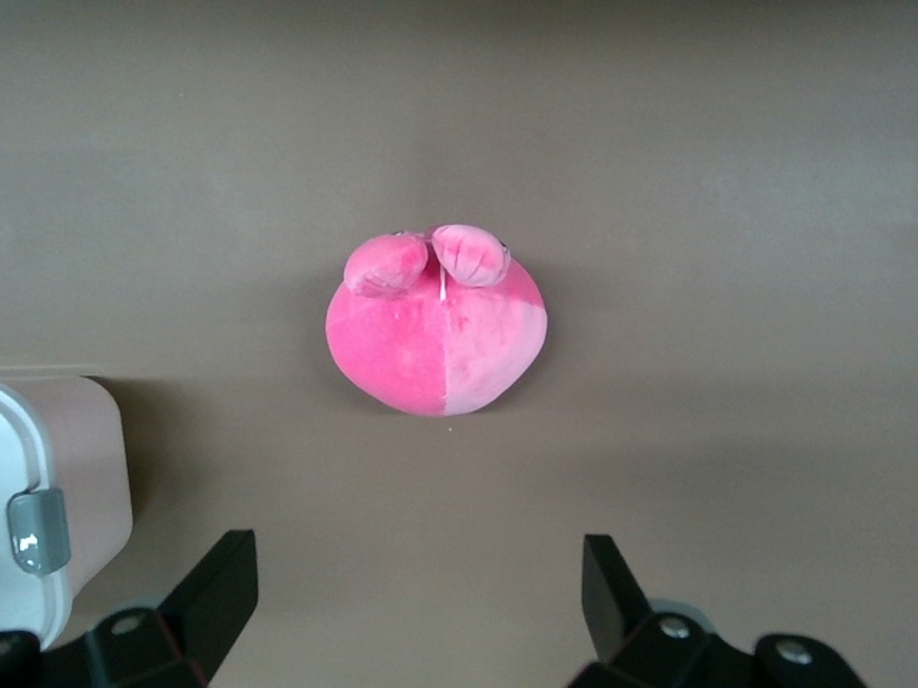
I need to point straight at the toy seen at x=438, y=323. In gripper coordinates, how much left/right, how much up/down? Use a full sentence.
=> To line the gripper up with the toy seen at x=438, y=323 in its own frame, it should move 0.5cm to the left and 4.8cm up.
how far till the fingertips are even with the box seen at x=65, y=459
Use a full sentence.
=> Looking down the gripper's axis, the fingertips are behind the box seen at x=65, y=459 by 28.4cm.
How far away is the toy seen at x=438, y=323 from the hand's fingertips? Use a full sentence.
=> Measured from the fingertips, the toy seen at x=438, y=323 is 25.5cm away.
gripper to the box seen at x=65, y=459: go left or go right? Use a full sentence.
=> From the hand's current position, the box seen at x=65, y=459 is to the left.
